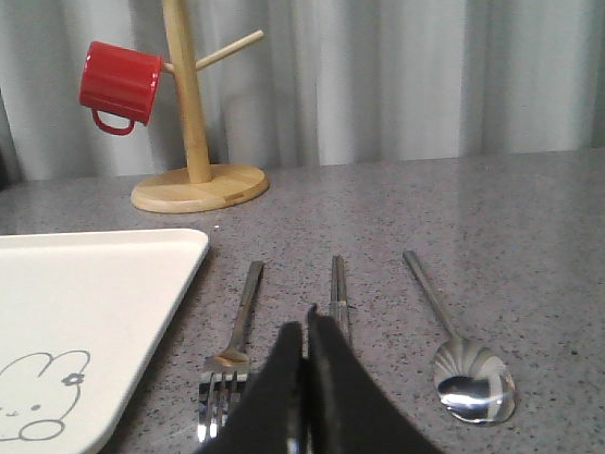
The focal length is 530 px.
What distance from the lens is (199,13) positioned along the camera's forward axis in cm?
61.4

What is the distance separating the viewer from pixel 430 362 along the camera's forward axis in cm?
28.7

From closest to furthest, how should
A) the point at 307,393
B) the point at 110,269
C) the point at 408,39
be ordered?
the point at 307,393 → the point at 110,269 → the point at 408,39

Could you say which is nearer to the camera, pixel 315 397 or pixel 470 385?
pixel 315 397

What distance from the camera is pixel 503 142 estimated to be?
26.28 inches

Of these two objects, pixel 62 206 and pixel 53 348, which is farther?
pixel 62 206

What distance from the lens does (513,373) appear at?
27.4cm

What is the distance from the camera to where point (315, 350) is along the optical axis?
0.321 feet

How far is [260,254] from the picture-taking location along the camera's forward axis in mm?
428

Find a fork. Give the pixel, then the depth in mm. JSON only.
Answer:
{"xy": [238, 324], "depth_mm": 327}

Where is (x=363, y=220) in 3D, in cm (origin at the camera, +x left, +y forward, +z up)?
(-5.5, 48.2, 0.6)

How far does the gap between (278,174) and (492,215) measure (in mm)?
263

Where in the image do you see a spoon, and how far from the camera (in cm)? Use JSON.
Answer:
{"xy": [474, 382], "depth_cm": 25.7}

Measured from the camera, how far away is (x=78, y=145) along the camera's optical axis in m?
0.695

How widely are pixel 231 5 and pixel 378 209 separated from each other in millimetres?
295

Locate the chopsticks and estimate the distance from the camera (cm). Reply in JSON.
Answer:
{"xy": [336, 286], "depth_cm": 36.7}

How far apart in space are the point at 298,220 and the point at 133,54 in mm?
235

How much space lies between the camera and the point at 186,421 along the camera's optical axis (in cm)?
25.5

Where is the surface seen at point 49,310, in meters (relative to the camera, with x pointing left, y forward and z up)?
(0.169, 0.361, -0.056)

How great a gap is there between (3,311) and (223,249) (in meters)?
0.161
